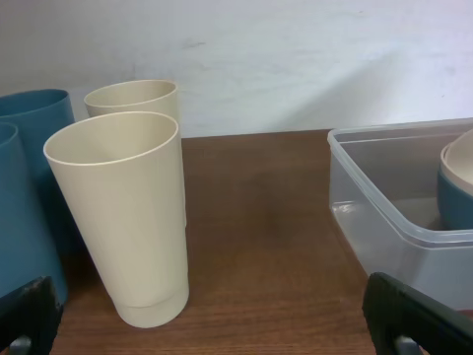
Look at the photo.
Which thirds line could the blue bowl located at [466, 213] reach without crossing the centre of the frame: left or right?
right
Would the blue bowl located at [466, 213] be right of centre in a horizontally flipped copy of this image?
no
